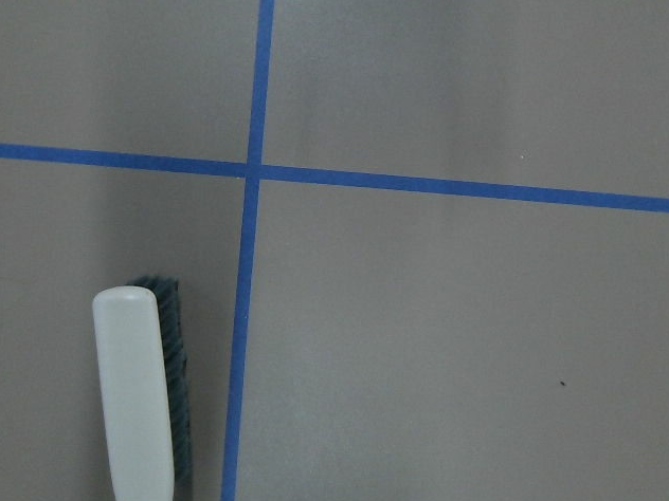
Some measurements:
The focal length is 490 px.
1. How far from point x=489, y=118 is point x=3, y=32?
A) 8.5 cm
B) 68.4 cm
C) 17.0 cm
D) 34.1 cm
D) 34.1 cm
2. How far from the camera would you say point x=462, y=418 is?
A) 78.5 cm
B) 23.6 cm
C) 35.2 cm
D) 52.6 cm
C) 35.2 cm
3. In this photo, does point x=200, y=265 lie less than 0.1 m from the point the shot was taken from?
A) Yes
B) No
B) No
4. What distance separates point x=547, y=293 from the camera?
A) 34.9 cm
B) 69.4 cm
A) 34.9 cm
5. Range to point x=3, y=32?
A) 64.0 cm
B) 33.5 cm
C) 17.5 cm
B) 33.5 cm
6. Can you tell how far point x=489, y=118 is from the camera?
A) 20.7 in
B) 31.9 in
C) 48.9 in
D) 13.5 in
D) 13.5 in
